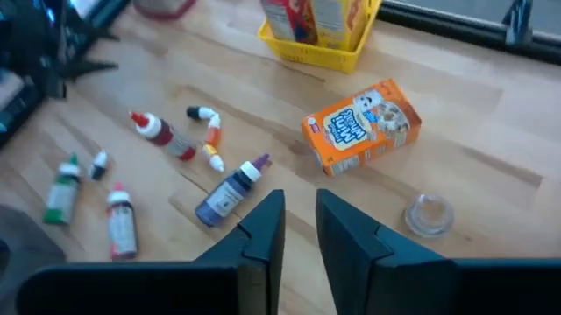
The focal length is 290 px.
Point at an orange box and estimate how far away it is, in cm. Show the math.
Location: (361, 127)
Opposite edges: (314, 151), (410, 104)
Apparent size = sqrt((410 - 314)^2 + (151 - 104)^2) = 107 px
Actual size: about 12.1 cm
Distance from the camera = focal length * actual size / apparent size = 290 * 12.1 / 107 = 32.8 cm
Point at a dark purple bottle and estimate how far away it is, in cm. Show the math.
Location: (230, 191)
Opposite edges: (202, 221), (268, 154)
Apparent size = sqrt((268 - 202)^2 + (221 - 154)^2) = 94 px
Actual size: about 12.0 cm
Distance from the camera = focal length * actual size / apparent size = 290 * 12.0 / 94 = 37.0 cm
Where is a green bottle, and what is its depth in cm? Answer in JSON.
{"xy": [62, 194], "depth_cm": 44.8}
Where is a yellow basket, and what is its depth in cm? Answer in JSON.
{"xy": [317, 44], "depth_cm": 40.8}
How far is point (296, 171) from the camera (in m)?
0.380
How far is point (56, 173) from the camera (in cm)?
50.9
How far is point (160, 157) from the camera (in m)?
0.455
